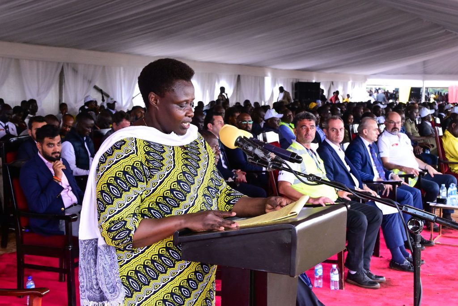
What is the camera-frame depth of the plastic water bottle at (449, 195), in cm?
472.7
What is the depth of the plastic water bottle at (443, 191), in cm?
535.2
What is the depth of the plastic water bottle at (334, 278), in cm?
368.9
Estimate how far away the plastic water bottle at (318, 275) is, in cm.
379.5
